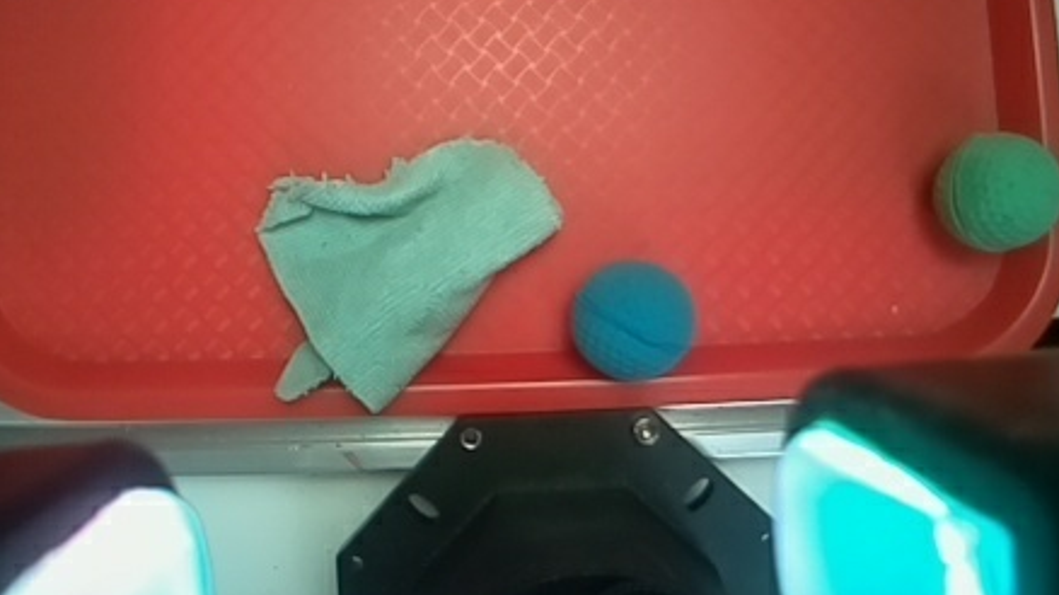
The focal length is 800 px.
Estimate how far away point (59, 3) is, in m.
0.288
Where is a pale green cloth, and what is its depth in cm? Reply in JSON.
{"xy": [404, 257], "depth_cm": 26.6}
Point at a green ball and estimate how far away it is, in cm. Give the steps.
Position in the image: (999, 192)
Endpoints: (1000, 134), (1000, 252)
Size in the image = 252 - 134 = 118 px
Physical size ≈ 4.2 cm
Depth = focal length · physical size / size in the image = 800 · 4.2 / 118 = 28.5 cm
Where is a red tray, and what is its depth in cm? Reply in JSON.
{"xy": [199, 52], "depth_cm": 28.8}
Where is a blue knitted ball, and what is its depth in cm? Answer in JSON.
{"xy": [634, 320], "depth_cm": 26.5}
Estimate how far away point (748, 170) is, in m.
0.291
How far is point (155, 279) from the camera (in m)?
0.283
